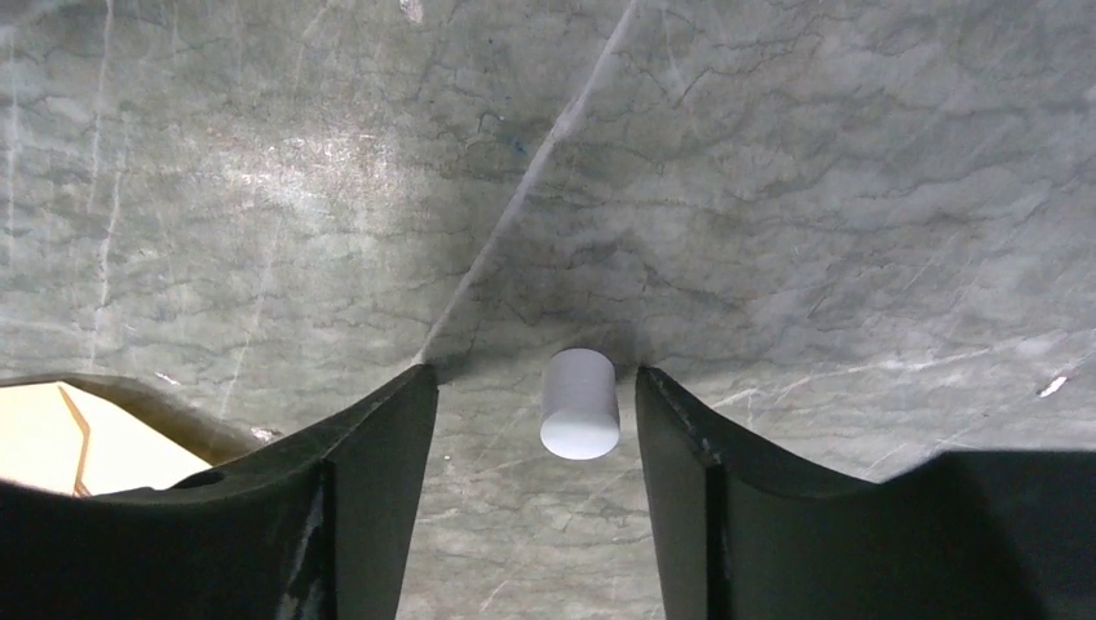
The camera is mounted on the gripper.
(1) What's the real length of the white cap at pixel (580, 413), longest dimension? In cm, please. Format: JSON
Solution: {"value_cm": 3}
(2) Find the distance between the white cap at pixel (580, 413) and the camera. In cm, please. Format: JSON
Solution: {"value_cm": 13}
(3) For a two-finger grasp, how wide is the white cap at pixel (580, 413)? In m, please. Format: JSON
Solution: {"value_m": 0.02}
